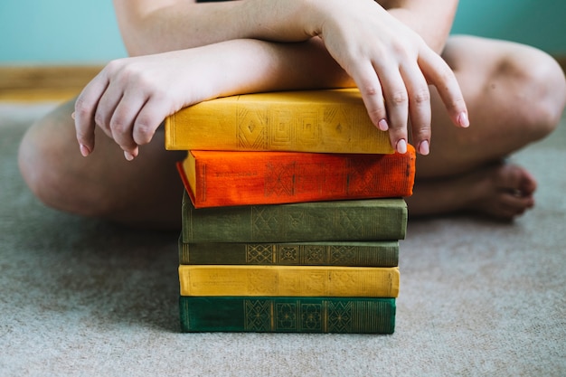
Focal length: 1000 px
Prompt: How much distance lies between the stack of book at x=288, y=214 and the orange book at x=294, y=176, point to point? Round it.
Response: Approx. 4 cm.

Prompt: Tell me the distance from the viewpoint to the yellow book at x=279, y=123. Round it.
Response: Approx. 90 cm.

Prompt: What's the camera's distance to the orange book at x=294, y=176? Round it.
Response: Approx. 91 cm.

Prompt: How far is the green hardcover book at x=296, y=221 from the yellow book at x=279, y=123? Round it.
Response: Approx. 9 cm.

